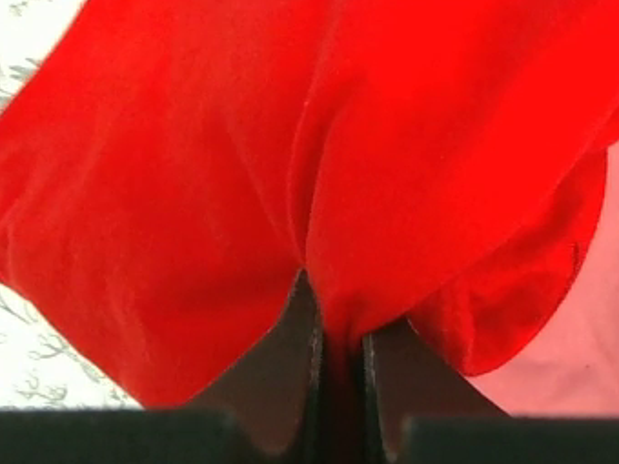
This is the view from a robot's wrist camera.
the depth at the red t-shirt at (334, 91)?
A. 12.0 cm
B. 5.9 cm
A
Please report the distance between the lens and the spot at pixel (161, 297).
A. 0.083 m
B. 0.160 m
B
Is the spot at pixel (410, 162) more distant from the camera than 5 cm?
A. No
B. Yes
B
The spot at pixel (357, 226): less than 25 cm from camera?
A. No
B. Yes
B
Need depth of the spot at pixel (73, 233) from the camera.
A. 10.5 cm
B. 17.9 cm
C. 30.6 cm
B
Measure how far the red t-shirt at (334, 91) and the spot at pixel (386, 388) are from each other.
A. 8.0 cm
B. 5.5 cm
B
